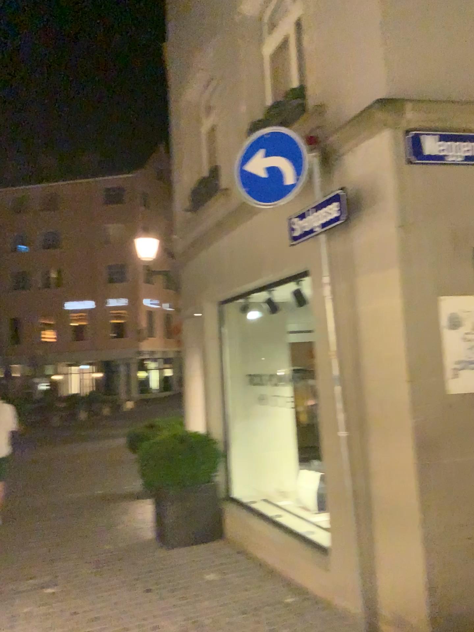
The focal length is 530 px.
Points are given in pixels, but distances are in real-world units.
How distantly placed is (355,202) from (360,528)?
6.86 ft

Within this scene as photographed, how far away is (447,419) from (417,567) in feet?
2.89

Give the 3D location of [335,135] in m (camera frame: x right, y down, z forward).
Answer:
(0.67, -1.16, 3.55)

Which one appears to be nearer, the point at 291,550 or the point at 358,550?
the point at 358,550

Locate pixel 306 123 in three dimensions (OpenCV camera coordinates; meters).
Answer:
(0.55, -1.46, 4.14)

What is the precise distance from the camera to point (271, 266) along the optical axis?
4.74 m

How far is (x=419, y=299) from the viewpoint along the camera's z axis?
10.0 ft

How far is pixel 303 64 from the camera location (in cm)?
438

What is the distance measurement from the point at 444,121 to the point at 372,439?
199cm

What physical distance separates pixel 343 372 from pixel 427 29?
2.30 m

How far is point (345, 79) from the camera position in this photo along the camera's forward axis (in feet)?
12.2

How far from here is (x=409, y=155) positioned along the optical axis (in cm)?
318

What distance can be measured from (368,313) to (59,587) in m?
3.41

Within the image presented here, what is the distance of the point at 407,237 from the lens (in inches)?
123

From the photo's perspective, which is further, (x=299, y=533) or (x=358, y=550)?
(x=299, y=533)

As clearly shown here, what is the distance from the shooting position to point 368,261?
337 centimetres

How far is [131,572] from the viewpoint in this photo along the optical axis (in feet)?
15.1

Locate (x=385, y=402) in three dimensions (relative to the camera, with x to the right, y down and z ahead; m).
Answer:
(0.92, 0.58, 3.25)

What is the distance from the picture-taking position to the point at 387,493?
3250mm

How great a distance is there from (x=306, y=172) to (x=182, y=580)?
345cm
